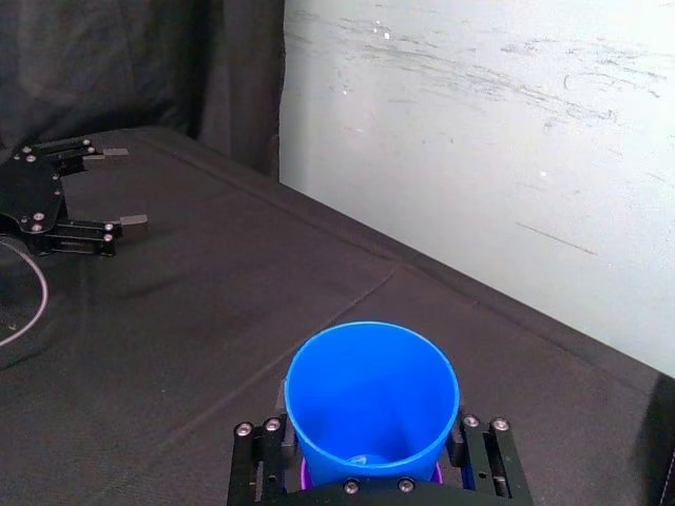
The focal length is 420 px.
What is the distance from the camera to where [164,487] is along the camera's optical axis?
0.251 m

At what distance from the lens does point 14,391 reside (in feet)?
0.972

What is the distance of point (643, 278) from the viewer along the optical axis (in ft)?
1.858

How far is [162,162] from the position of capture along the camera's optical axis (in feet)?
2.082

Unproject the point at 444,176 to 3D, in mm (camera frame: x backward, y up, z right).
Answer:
(-724, 145, 179)

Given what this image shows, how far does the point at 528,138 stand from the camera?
603mm

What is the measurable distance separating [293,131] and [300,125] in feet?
0.097

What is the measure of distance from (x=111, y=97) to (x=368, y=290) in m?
0.573

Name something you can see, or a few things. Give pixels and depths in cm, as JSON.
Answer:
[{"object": "blue cup", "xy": [371, 391], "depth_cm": 18.3}]

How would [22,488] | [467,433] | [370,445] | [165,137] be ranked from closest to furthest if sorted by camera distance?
[467,433] < [370,445] < [22,488] < [165,137]

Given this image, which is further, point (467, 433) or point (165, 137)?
point (165, 137)

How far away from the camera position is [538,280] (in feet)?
2.216

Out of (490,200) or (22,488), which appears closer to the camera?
(22,488)

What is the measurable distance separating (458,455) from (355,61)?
2.463 feet

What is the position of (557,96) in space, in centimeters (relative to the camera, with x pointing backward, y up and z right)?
(-55.9, 22.2, 29.3)

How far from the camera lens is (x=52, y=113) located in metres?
0.649

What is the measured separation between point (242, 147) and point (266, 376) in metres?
0.616

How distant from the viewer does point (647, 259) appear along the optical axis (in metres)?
0.556
